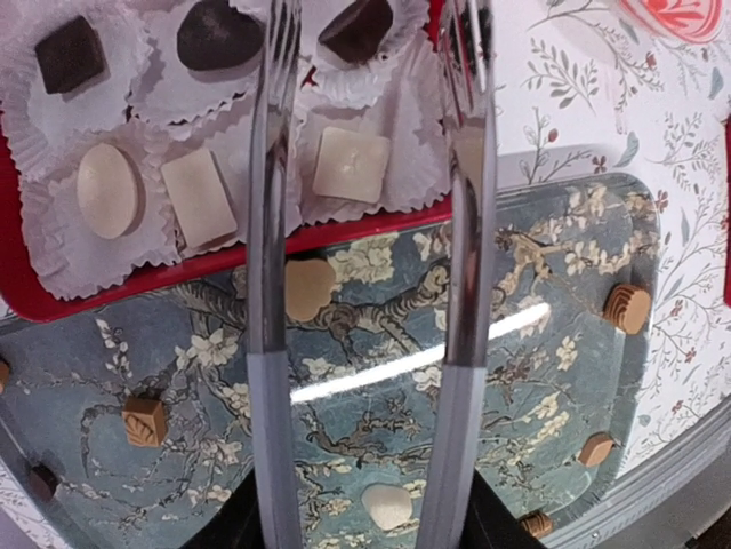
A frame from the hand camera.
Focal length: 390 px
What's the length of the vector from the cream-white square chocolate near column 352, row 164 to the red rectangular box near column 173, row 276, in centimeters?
~7.9 centimetres
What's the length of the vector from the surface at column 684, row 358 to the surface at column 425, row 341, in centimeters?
~27.0 centimetres
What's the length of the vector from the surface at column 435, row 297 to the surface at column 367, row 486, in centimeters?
~12.9 centimetres
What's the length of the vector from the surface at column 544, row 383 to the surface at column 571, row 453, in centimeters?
~9.3 centimetres
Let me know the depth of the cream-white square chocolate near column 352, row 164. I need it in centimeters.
~14.9 centimetres
